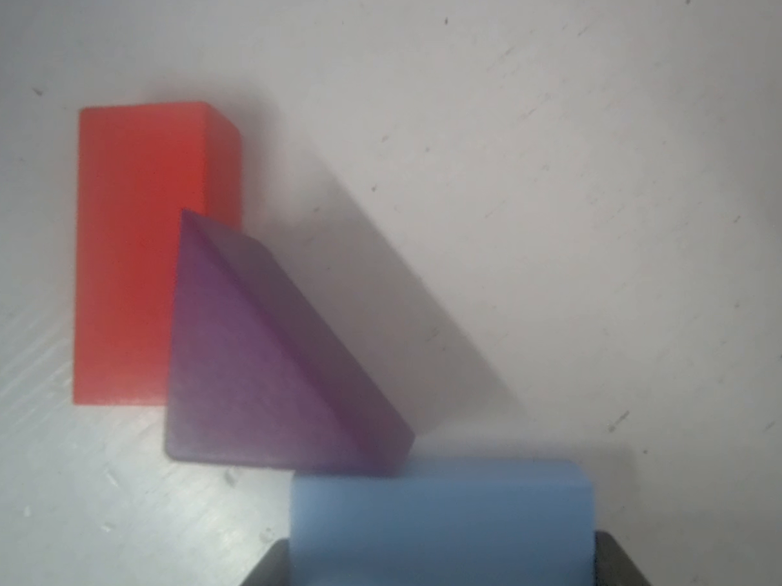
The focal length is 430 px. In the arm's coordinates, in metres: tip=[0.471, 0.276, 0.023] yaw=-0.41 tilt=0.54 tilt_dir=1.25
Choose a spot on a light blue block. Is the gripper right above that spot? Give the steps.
Light blue block: pixel (441, 545)
Where the gripper would land: (414, 546)
Gap right in the image: about 0.005 m
Gap up in the image: about 0.008 m
Image right, in the arm's axes = (cos(yaw), sin(yaw)) = (cos(-0.41), sin(-0.41)) = (0.917, -0.399)
Image up, in the arm's axes = (-sin(yaw), cos(yaw)) = (0.399, 0.917)
Move = gap right * image right + gap up * image up = 0.005 * (0.917, -0.399) + 0.008 * (0.399, 0.917) = (0.008, 0.005) m
Target = tip + move = (0.471, 0.276) + (0.008, 0.005) = (0.479, 0.281) m
Length of the move = sqrt(0.008^2 + 0.005^2) = 0.009 m
Lined up (within 0.02 m)? 0.009 < 0.02, so yes
